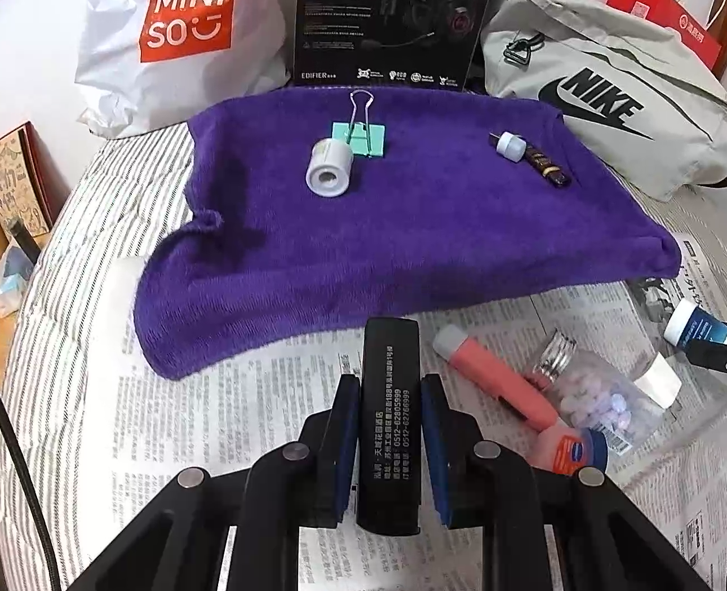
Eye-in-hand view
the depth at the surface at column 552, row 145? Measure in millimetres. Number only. 294
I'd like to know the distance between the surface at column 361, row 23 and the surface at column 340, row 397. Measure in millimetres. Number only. 376
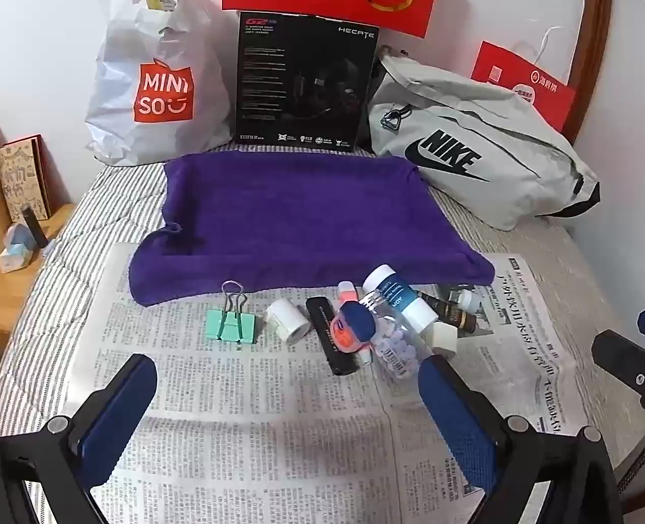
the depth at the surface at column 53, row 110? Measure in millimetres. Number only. 432
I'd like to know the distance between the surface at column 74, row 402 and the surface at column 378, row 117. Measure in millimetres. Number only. 576
